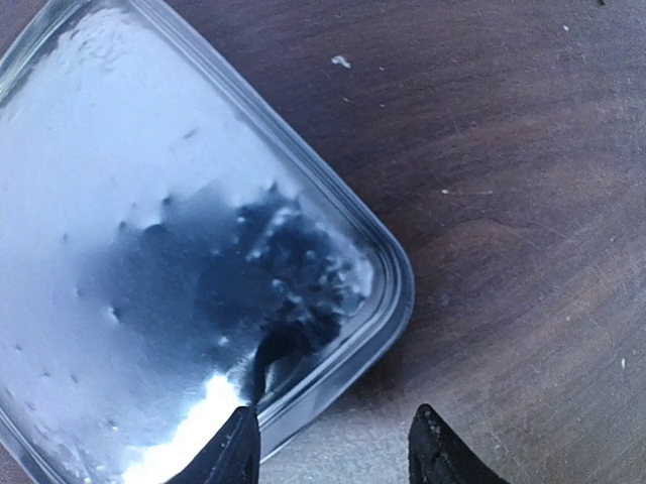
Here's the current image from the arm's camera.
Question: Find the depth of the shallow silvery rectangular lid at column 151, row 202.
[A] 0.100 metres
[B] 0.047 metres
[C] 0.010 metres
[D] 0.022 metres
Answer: [A]

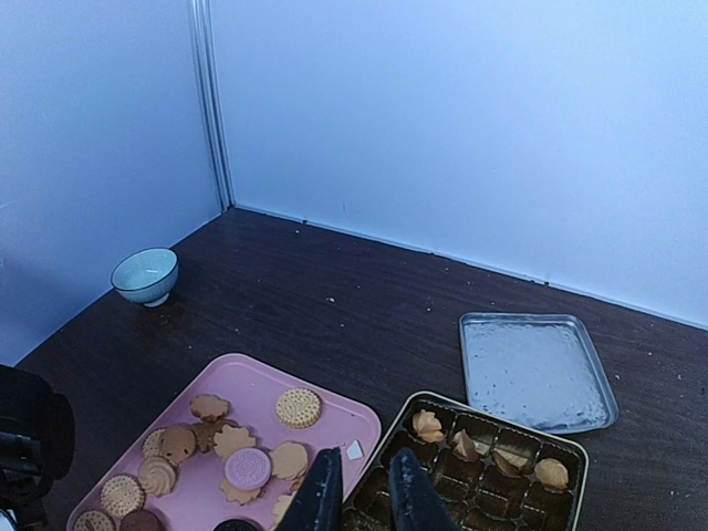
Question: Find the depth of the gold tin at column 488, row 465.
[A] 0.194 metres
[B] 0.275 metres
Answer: [B]

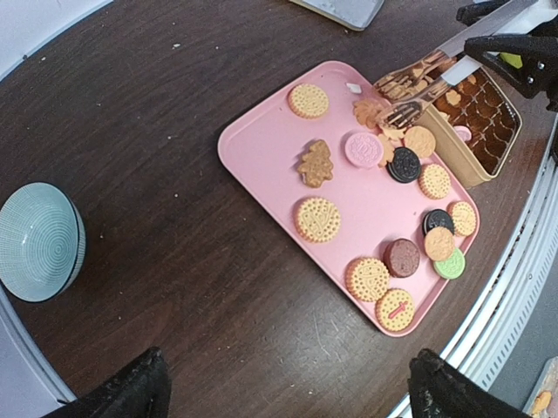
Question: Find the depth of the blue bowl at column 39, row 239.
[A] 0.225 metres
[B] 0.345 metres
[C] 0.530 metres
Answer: [A]

